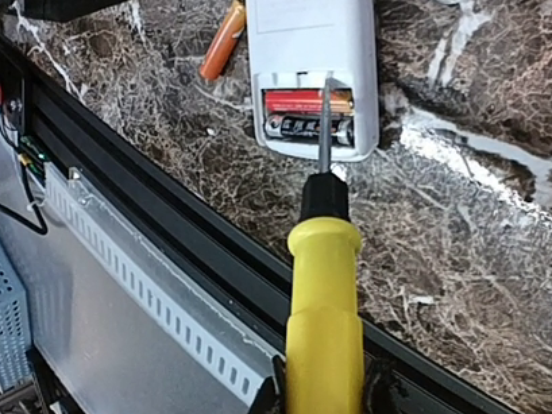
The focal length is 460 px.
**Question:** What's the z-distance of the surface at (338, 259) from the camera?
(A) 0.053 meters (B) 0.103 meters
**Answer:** (B)

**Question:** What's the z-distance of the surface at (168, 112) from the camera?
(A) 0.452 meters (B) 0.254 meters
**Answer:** (B)

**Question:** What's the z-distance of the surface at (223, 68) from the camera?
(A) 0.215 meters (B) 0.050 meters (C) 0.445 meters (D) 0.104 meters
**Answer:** (A)

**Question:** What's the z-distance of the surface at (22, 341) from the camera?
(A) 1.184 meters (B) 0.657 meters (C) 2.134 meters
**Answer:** (B)

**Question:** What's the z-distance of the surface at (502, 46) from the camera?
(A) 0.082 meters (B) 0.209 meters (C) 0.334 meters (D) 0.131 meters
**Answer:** (D)

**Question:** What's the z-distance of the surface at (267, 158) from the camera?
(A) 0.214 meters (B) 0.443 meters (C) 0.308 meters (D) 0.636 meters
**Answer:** (A)

